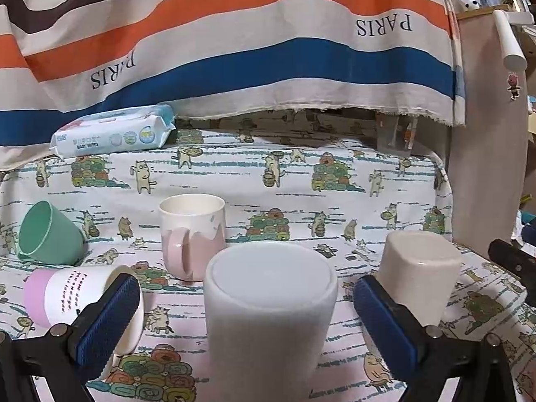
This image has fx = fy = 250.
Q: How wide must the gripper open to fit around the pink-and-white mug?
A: about 3.0 inches
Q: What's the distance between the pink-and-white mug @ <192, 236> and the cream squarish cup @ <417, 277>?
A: about 8.8 inches
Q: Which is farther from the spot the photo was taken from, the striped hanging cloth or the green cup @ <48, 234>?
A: the striped hanging cloth
